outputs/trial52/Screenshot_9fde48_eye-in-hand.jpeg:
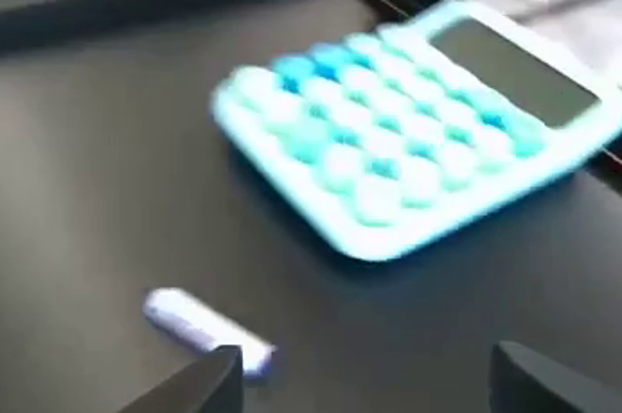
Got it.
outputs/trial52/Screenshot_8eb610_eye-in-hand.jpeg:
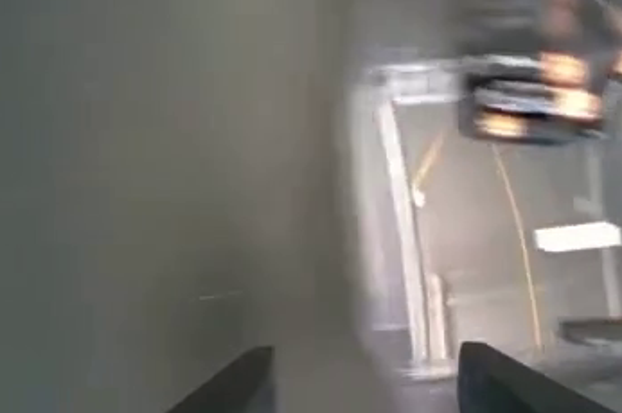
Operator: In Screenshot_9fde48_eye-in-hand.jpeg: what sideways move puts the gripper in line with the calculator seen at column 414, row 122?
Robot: Roughly 3 cm right for the calculator seen at column 414, row 122.
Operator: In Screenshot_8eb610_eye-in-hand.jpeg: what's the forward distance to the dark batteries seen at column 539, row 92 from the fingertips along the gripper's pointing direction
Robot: Around 19 cm forward.
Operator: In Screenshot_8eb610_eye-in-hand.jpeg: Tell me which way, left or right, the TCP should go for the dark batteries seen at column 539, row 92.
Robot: That's right.
